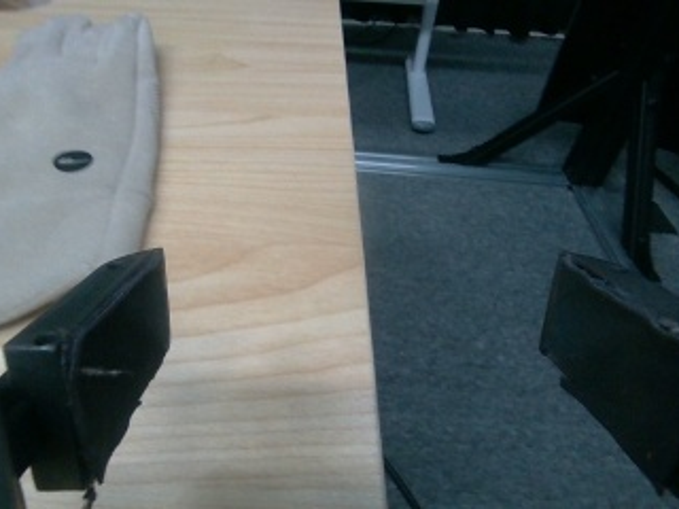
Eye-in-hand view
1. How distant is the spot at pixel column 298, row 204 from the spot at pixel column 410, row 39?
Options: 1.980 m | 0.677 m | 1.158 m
1.980 m
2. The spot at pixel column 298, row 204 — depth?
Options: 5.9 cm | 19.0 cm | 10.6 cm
19.0 cm
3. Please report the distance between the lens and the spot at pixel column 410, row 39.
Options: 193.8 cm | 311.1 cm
193.8 cm
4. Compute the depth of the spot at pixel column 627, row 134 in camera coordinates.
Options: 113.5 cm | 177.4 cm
113.5 cm
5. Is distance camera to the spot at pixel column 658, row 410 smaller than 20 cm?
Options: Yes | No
Yes
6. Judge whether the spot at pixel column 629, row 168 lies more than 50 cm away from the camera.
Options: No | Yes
Yes
